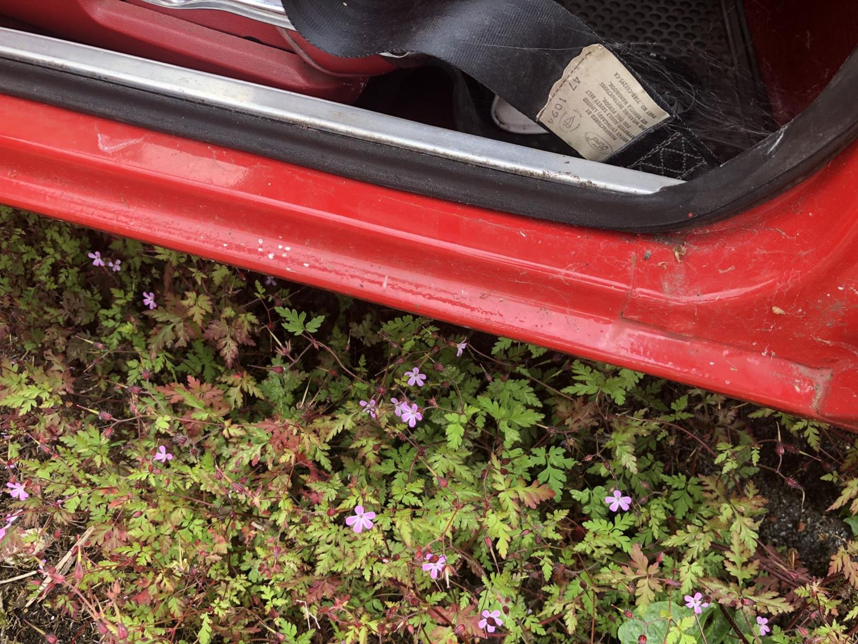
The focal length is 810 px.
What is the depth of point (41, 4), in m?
0.441
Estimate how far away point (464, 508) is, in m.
0.453
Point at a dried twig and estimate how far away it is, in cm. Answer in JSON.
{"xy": [61, 564], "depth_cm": 50.4}
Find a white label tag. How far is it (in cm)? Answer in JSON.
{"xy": [598, 105], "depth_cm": 40.3}
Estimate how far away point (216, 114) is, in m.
0.393
